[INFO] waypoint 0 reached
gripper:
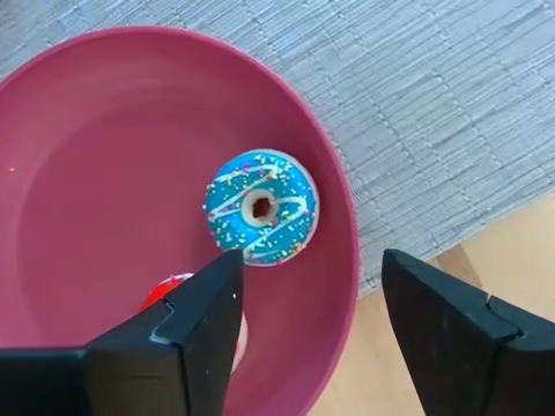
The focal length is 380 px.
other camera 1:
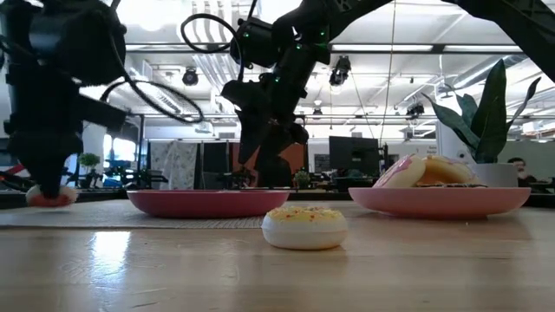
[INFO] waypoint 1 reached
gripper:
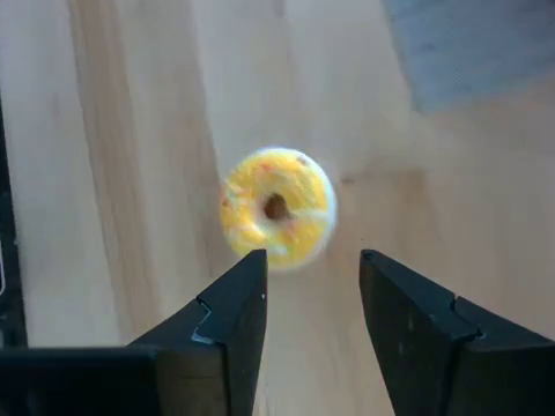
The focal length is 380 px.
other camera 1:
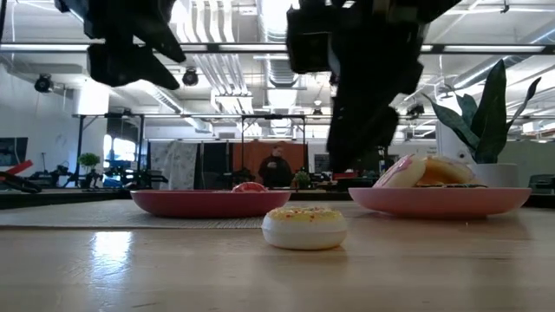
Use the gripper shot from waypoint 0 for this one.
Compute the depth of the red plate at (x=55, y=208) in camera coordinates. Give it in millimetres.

189 millimetres

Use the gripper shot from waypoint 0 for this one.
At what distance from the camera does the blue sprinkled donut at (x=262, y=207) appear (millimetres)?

157 millimetres

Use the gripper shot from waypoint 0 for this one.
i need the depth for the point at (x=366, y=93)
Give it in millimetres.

174 millimetres

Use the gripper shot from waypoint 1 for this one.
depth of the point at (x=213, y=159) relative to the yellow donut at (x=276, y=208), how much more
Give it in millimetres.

29 millimetres

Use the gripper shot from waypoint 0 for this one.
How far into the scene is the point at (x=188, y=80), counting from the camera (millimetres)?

171 millimetres

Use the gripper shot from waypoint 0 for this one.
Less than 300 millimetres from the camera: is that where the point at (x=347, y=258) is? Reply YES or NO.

YES

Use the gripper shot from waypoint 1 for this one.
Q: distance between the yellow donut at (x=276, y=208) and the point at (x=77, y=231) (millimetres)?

127 millimetres

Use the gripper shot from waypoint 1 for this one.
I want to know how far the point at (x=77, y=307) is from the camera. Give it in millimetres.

208 millimetres

